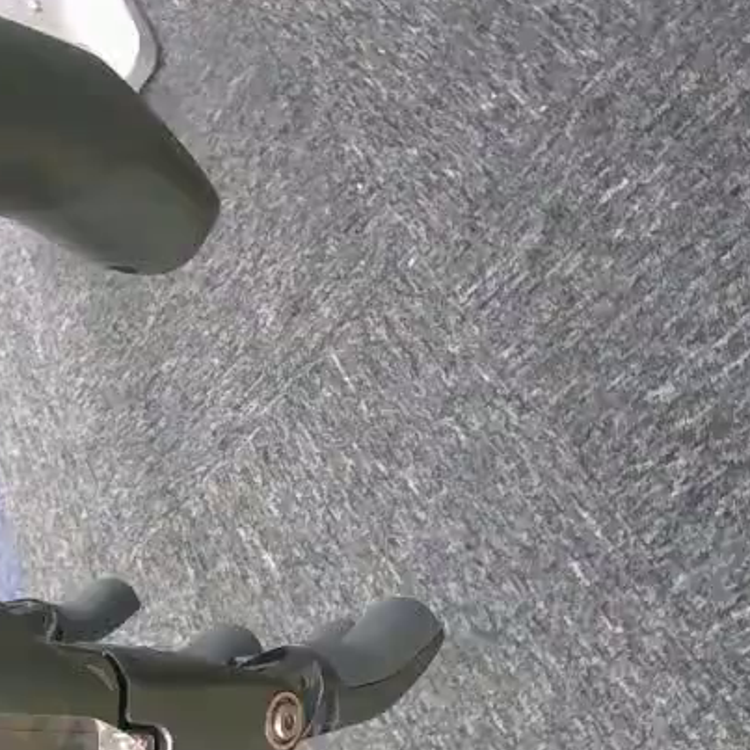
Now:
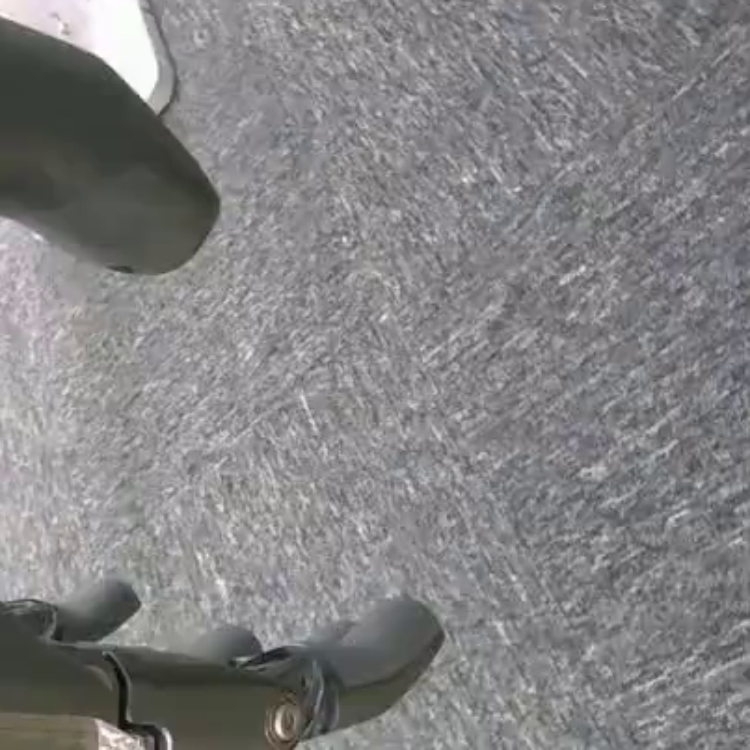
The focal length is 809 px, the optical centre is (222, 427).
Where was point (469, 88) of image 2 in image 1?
[477, 10]
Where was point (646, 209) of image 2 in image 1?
[689, 109]
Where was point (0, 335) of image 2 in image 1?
[4, 333]
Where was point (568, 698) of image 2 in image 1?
[660, 634]
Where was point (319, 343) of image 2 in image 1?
[344, 297]
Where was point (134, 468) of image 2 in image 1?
[162, 450]
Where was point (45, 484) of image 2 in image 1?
[69, 479]
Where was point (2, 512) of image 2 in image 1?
[28, 512]
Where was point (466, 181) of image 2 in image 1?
[484, 108]
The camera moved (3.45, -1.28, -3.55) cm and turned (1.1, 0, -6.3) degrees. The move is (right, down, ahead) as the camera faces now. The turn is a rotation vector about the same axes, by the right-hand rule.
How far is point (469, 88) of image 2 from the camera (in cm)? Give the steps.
In image 1: (477, 10)
Lens distortion: small
Without the rotation = (477, 10) rotated by (-1.1, 0, 6.3) degrees = (518, 60)
Parallax in x = 518 - 469 = 49 px
Pixels from centre = 518 - 222 = 296 px
Depth = (focal length * move right - pixels from centre * move ahead) / parallax = (809 * 3.45 - 296 * (-3.55)) / 49 = (2791.05 - (-1050.8)) / 49 = 3841.85 / 49 = 78.4 cm
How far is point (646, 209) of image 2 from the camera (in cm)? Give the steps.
In image 1: (689, 109)
Lens distortion: small
Without the rotation = (689, 109) rotated by (-1.1, 0, 6.3) degrees = (717, 179)
Parallax in x = 717 - 646 = 71 px
Pixels from centre = 717 - 222 = 495 px
Depth = (focal length * move right - pixels from centre * move ahead) / parallax = (809 * 3.45 - 495 * (-3.55)) / 71 = (2791.05 - (-1757.25)) / 71 = 4548.3 / 71 = 64.1 cm
